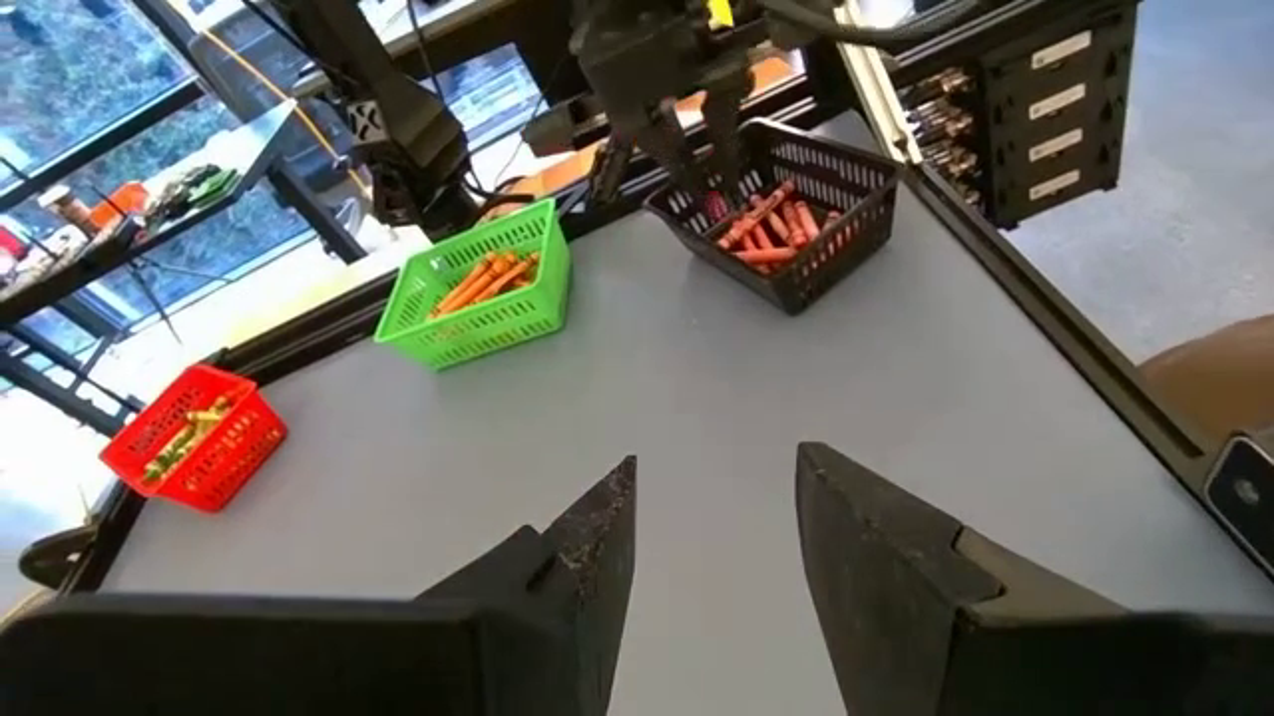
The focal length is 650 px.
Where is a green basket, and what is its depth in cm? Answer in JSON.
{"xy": [510, 319], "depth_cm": 49.1}
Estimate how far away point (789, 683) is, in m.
0.272
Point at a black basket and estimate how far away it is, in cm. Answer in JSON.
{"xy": [843, 178], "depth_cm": 42.7}
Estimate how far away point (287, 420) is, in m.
0.591
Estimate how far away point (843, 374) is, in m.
0.368
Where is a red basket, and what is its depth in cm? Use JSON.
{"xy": [223, 460], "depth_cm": 53.5}
